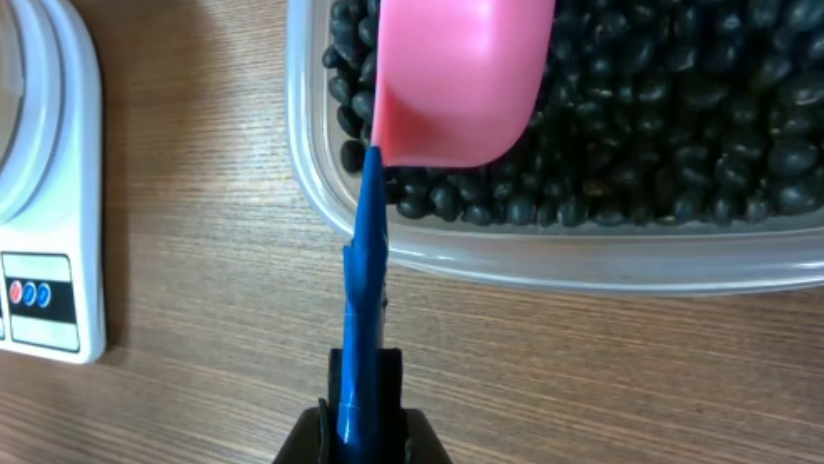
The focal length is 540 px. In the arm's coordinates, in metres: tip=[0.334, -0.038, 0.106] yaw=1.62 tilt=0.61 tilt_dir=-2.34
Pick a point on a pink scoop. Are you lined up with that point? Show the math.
Pink scoop: at (444, 69)
Going straight down, the gripper lands at: (506, 332)
Error right in the picture ~ 0.006 m, ignoring height (the point only appears left of the landing spot because of the viewpoint)
Error up in the picture ~ 0.072 m
Picture right, in the arm's axes = (cos(yaw), sin(yaw)) = (cos(1.62), sin(1.62)) = (-0.049, 0.999)
Picture up, in the arm's axes = (-sin(yaw), cos(yaw)) = (-0.999, -0.049)
Move = error right * picture right + error up * picture up = 0.006 * (-0.049, 0.999) + 0.072 * (-0.999, -0.049) = (-0.072, 0.002) m
New position = tip + move = (0.334, -0.038) + (-0.072, 0.002) = (0.262, -0.036) m
Length of the move = sqrt((-0.072)**2 + 0.002**2) = 0.072 m
Lined up (within 0.02 m)? 0.072 >= 0.02, so no
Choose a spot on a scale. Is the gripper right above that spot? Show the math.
Scale: at (17, 239)
Going straight down, the gripper lands at: (506, 332)
Error right in the picture ~ -0.273 m
Error up in the picture ~ 0.034 m
Picture right, in the arm's axes = (cos(yaw), sin(yaw)) = (cos(1.62), sin(1.62)) = (-0.049, 0.999)
Picture up, in the arm's axes = (-sin(yaw), cos(yaw)) = (-0.999, -0.049)
Move = error right * picture right + error up * picture up = -0.273 * (-0.049, 0.999) + 0.034 * (-0.999, -0.049) = (-0.021, -0.274) m
New position = tip + move = (0.334, -0.038) + (-0.021, -0.274) = (0.313, -0.312) m
Length of the move = sqrt((-0.021)**2 + (-0.274)**2) = 0.275 m
Lined up (within 0.02 m)? 0.275 >= 0.02, so no
